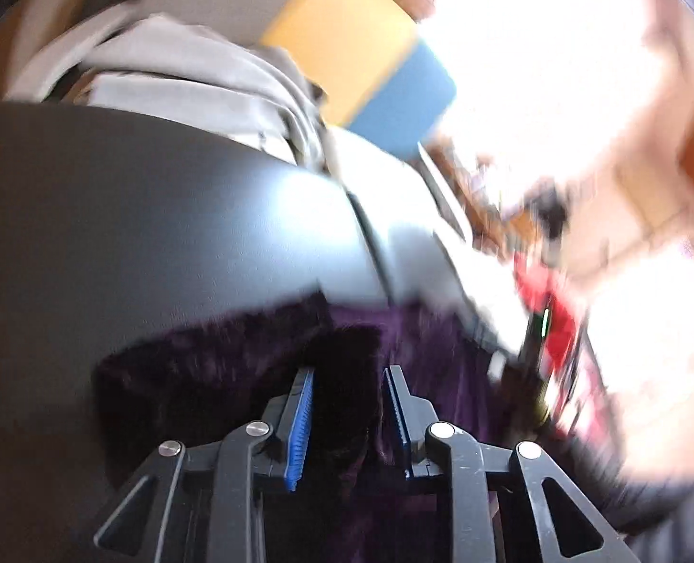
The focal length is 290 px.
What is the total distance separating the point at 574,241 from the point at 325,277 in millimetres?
3056

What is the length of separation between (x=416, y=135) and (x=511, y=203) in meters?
0.957

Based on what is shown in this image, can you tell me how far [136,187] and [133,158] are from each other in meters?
0.035

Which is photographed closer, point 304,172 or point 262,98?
point 304,172

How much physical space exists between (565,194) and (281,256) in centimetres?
239.8

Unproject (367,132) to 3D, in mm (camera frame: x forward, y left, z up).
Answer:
(912, -68, 511)

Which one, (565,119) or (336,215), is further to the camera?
(565,119)

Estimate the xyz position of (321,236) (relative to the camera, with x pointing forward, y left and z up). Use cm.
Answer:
(30.1, 2.7, 4.7)

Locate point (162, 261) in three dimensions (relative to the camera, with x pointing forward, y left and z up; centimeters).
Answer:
(16.8, 12.3, 1.4)

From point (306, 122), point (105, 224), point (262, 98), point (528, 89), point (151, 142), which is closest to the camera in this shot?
point (105, 224)

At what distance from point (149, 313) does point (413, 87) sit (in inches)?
40.40

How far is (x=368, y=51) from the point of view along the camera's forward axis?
65.9 cm

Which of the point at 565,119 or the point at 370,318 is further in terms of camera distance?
the point at 565,119

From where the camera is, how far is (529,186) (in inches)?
61.35

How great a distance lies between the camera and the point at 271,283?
22.6 cm

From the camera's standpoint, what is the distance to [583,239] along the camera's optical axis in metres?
2.193

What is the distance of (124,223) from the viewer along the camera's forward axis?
0.157 metres

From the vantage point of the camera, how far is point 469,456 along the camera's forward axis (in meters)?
0.060

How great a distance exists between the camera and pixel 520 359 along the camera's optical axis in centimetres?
33.1

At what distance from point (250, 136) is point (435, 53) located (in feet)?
2.481

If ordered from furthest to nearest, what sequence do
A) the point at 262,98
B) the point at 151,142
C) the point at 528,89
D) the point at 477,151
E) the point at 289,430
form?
the point at 477,151 > the point at 528,89 > the point at 262,98 > the point at 151,142 > the point at 289,430

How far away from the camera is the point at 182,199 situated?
201 millimetres

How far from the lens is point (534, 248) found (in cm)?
201.4
